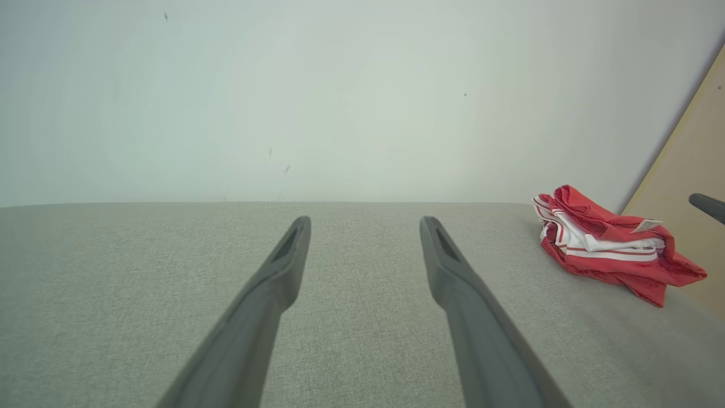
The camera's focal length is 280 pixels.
Comparing the surface at column 623, row 394 with the surface at column 450, row 288, the nearer to the camera is the surface at column 450, row 288.
By my estimate, the surface at column 491, row 84 is 587 millimeters from the camera.
Seen from the camera, the surface at column 643, row 332 lies at a depth of 306 millimeters.
Of the surface at column 269, row 232 and the surface at column 559, row 131, the one farther from the camera is the surface at column 559, row 131.
